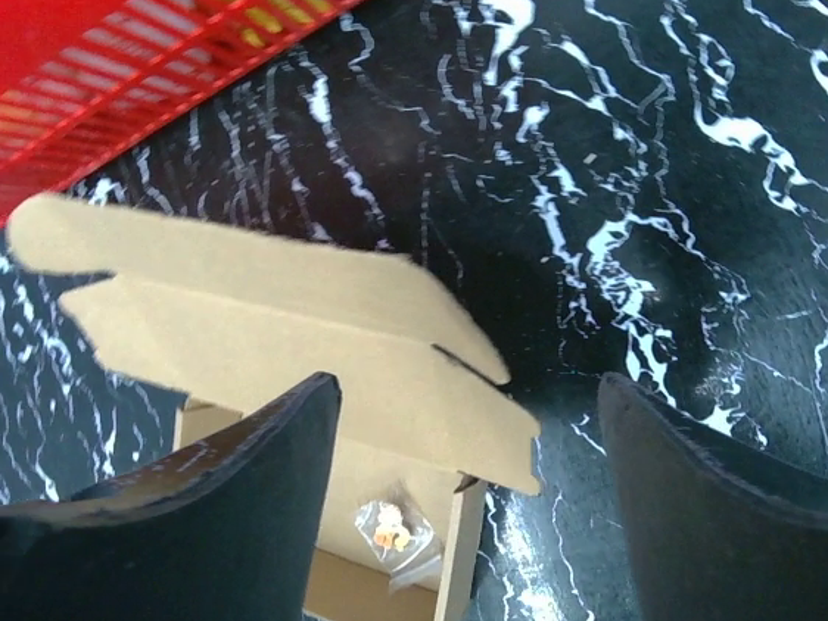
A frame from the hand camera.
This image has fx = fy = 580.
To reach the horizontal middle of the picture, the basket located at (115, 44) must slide right.
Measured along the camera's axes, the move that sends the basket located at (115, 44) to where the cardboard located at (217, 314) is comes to 6.0 cm right, 13.5 cm down and 1.8 cm back.
